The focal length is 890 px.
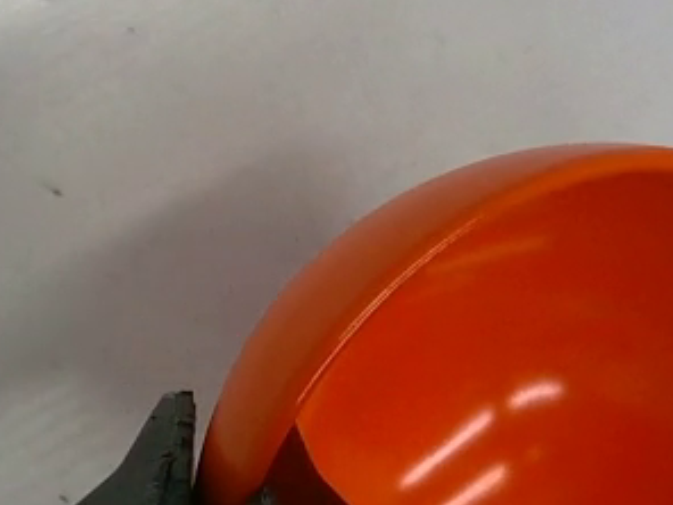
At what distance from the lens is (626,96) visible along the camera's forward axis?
25.3 cm

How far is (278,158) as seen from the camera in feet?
0.700

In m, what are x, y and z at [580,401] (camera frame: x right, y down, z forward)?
(0.047, 0.029, 0.175)

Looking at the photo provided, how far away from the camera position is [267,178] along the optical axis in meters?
0.213

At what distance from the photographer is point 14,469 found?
19.9 centimetres

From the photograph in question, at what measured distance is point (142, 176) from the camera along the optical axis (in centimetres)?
20.0

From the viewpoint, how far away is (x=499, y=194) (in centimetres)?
11.1

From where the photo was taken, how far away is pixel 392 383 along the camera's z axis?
0.541ft

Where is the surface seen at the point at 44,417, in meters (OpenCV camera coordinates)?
(-0.068, 0.038, 0.200)

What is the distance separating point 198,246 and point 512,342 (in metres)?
0.079

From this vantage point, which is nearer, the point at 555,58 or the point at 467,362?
the point at 467,362

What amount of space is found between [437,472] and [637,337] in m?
0.046

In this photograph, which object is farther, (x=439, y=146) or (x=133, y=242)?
(x=439, y=146)

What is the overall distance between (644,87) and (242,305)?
12.9 centimetres

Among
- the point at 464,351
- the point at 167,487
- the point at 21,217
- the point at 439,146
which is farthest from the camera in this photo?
the point at 439,146

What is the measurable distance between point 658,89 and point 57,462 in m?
0.190

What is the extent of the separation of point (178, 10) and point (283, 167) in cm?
4.3

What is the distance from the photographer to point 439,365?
0.167 metres

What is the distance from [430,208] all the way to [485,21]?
13.0 centimetres

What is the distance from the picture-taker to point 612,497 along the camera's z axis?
174 millimetres

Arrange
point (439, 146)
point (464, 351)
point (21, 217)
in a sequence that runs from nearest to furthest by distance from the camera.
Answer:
1. point (464, 351)
2. point (21, 217)
3. point (439, 146)

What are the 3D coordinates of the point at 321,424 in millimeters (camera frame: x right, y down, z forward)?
(-3, 31, 156)
